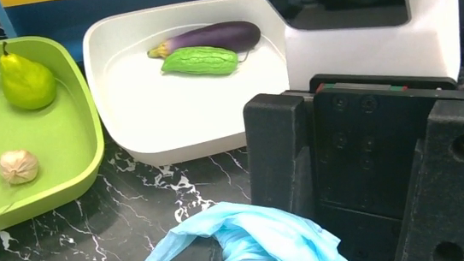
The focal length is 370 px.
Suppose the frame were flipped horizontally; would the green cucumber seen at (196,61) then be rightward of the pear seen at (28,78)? No.
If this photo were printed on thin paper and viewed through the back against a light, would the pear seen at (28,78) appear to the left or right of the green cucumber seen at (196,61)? Right.
